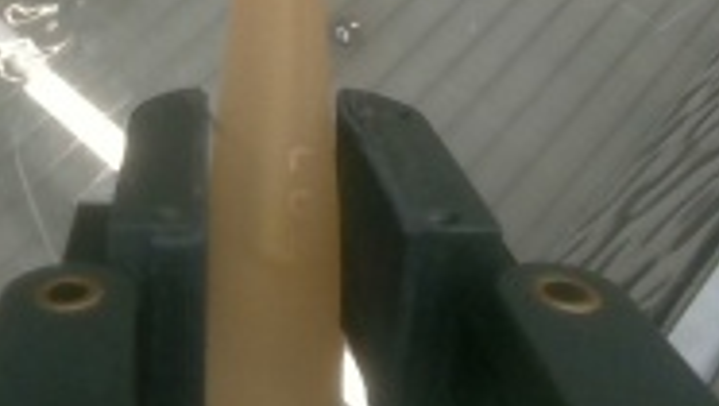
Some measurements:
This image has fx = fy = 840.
Prompt: Work out how much farther the spot at (693, 75) lies from the camera than the spoon at (276, 25) does. A rough figure will do.
Response: 16 centimetres

Prompt: Depth of the spot at (620, 114) from the viewer? A rough figure will do.
Response: 23 centimetres

Prompt: How far away does the spot at (311, 79) sit from the point where this was shot? A rough figure will do.
Response: 9 centimetres

Prompt: Give me the depth of the spot at (581, 284). A rough figure will do.
Response: 7 centimetres

Prompt: What depth does the camera see the spot at (67, 357) at? A rough figure will do.
Response: 6 centimetres

Prompt: please estimate depth for the spot at (539, 272)
A rough figure will do.
Response: 8 centimetres

Prompt: Please give distance of the spoon at (276, 25) from the spot at (620, 114). A rough figure will do.
Response: 17 centimetres

Prompt: The spot at (403, 369) — depth? A rough figure will do.
Response: 8 centimetres

